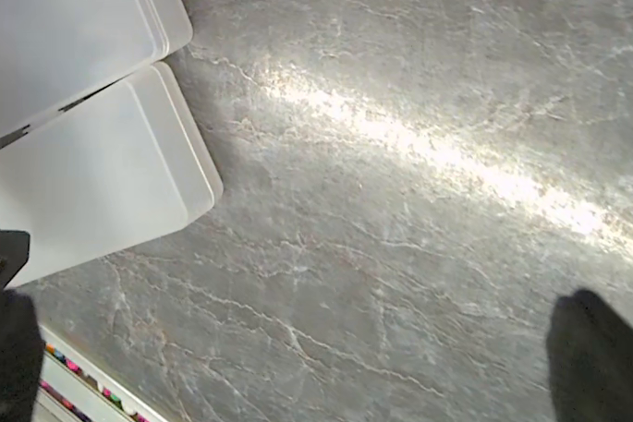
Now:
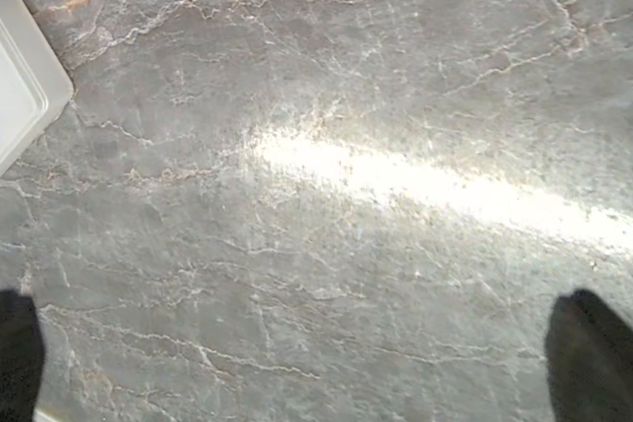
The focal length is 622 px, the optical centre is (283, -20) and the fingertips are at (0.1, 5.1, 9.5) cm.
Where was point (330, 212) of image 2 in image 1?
[509, 223]
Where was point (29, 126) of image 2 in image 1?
[140, 61]
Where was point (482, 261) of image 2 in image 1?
out of view
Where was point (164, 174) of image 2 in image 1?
[288, 133]
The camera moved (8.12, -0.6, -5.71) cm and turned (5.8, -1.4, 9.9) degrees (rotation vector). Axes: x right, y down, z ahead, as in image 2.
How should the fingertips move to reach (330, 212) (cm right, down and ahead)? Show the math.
In image 1: (509, 223)
Lens distortion: small
Corrected for the turn = (509, 223) rotated by (-5.8, 1.4, -9.9) degrees = (583, 254)
Parallax in x = 583 - 330 = 253 px
Pixels from centre = 583 - 283 = 300 px
Depth = (focal length * move right - pixels from centre * move ahead) / parallax = (622 * 8.12 - 300 * (-5.71)) / 253 = (5050.64 - (-1713)) / 253 = 6763.64 / 253 = 26.7 cm
Right of the camera ~ 2.0 cm
Down from the camera ~ 9.3 cm
Offset = (right, down, depth) - fingertips = (2.0, 9.3, 26.7) - (0.1, 5.1, 9.5) = (1.9, 4.2, 17.2) cm
Would closing now pinch that exact spot? no
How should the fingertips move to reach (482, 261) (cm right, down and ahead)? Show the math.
In image 1: out of view, so can't triangulate
Depth ~ 24.0 cm
Right of the camera ~ 7.7 cm
Down from the camera ~ 10.1 cm
Offset = (right, down, depth) - fingertips = (7.7, 10.1, 24.0) - (0.1, 5.1, 9.5) = (7.6, 5.0, 14.5) cm
Would closing now pinch that exact spot? no
